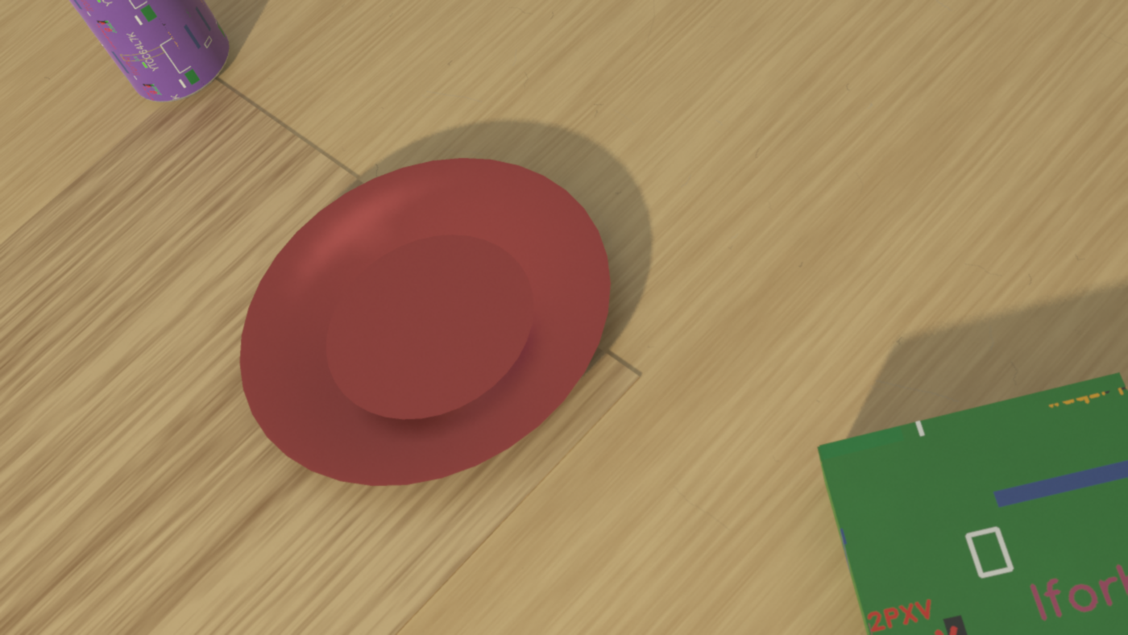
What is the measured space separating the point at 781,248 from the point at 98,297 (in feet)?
1.257

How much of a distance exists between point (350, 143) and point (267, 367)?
6.31 inches

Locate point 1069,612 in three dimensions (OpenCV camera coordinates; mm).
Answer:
(189, 111, 515)

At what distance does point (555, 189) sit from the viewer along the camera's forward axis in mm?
713

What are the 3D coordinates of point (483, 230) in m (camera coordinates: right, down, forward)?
(-0.043, -0.046, 0.724)

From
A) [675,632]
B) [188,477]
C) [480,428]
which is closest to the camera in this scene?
[675,632]

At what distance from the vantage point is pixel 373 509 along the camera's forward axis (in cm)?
65.4

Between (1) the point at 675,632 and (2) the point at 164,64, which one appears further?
(2) the point at 164,64

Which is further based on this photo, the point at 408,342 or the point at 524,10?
the point at 524,10

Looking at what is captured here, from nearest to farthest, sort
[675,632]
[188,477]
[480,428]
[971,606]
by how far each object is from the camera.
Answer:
[971,606] < [675,632] < [480,428] < [188,477]

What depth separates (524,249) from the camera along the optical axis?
70.9 centimetres

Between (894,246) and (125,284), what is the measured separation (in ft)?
1.387

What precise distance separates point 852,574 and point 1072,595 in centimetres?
8.4

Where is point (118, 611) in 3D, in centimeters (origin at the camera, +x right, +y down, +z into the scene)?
(-21.3, 14.1, 65.8)

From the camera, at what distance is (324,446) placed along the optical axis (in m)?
0.664

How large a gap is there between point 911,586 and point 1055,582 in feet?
0.175

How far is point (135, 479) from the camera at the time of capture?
0.699 metres

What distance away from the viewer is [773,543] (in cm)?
59.6

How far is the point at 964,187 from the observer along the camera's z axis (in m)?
0.672

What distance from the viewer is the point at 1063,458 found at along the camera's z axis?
54.8 cm

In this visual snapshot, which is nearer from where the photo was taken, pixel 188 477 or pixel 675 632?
pixel 675 632

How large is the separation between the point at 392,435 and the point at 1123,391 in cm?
32.8

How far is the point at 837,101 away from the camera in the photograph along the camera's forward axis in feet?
2.366
